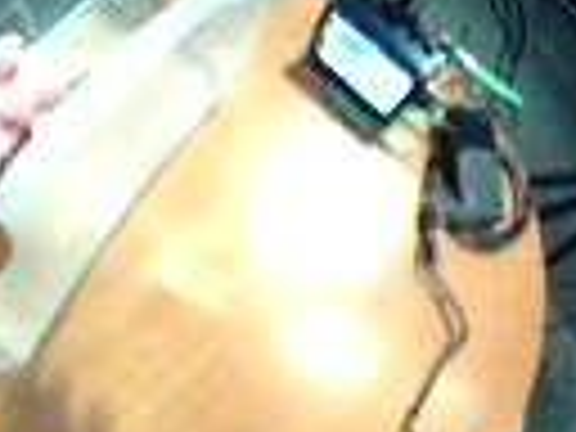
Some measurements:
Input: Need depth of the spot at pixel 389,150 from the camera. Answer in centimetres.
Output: 41.5cm
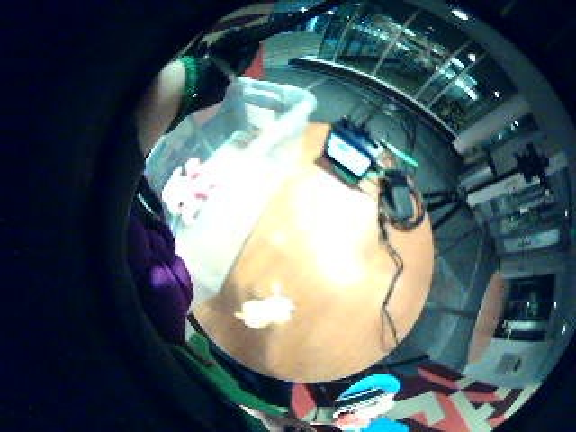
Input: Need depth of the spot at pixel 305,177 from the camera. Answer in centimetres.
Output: 36.5cm
